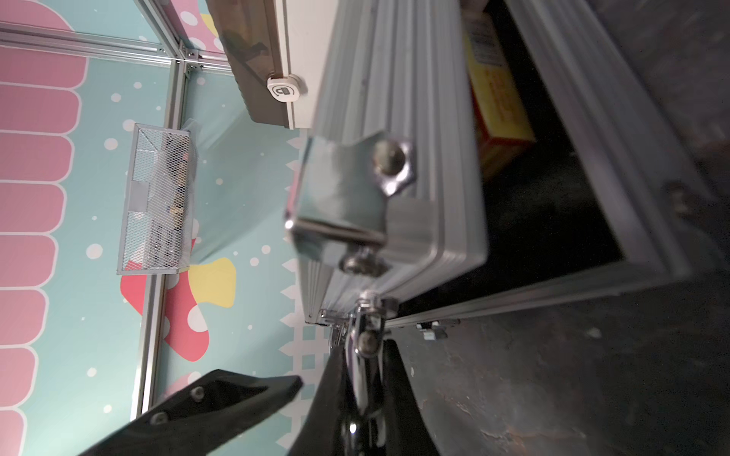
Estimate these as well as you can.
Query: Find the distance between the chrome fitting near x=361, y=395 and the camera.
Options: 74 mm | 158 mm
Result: 74 mm
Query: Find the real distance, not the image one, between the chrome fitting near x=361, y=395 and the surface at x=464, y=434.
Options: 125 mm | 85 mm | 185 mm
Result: 125 mm
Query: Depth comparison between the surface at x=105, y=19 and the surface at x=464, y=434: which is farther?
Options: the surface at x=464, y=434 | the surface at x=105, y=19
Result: the surface at x=105, y=19
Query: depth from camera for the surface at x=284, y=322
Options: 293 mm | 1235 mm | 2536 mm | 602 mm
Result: 602 mm
